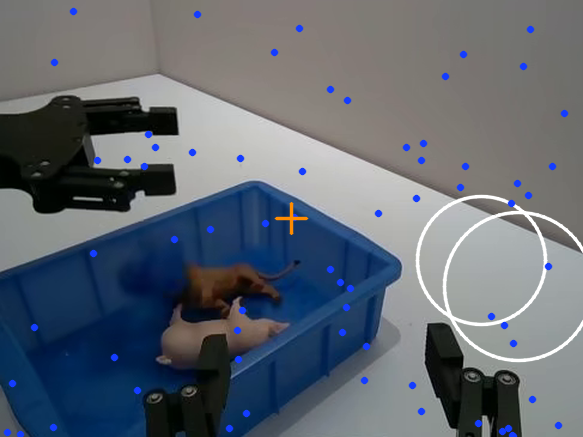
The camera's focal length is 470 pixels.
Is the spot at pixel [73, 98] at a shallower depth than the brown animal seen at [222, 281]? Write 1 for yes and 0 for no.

1

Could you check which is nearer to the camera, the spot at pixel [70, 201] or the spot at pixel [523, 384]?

The spot at pixel [70, 201], by the look of it.

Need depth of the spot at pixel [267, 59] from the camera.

The depth is 74.7 centimetres.

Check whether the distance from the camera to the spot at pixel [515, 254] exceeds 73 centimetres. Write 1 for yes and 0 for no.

0

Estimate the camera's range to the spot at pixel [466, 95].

About 51.7 centimetres from the camera.

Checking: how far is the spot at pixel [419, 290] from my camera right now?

Its depth is about 42.4 centimetres.

